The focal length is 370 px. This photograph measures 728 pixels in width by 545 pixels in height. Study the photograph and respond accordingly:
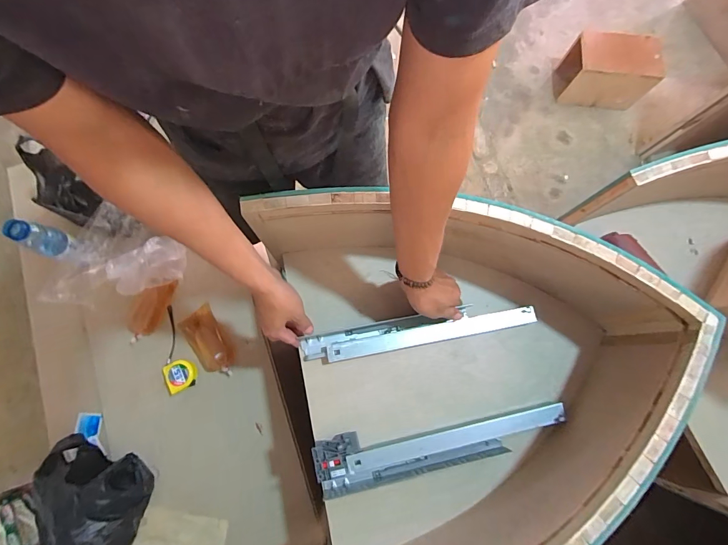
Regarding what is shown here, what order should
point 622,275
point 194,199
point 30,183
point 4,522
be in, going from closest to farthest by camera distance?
point 194,199
point 622,275
point 30,183
point 4,522

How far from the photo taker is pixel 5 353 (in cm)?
124.9

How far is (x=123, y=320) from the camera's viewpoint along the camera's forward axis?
0.895 meters

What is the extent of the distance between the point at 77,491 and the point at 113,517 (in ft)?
0.318

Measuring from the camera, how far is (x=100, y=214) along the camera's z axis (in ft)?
2.839

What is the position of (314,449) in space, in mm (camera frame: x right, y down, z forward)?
(-79, 283, 588)

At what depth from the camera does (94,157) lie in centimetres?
31.7

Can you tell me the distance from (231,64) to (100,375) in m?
0.917

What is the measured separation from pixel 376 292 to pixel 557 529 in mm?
410

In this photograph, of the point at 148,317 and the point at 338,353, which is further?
the point at 148,317

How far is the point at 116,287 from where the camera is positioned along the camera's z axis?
2.834ft

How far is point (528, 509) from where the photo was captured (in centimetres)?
52.2

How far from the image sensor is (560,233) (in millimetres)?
499

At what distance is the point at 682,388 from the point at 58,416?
125.2cm

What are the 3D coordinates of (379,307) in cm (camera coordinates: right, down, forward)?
(2.7, 6.2, 66.0)

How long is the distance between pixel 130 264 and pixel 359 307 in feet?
1.801

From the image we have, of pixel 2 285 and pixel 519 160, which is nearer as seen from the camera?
pixel 2 285

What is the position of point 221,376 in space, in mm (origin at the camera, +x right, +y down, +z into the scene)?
(-347, 253, 896)

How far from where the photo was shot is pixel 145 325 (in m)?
0.897

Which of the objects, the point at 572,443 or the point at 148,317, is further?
the point at 148,317

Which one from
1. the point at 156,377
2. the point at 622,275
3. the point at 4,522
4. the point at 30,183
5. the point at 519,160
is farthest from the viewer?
the point at 519,160

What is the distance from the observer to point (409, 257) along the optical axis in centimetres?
45.7

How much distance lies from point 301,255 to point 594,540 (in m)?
0.561
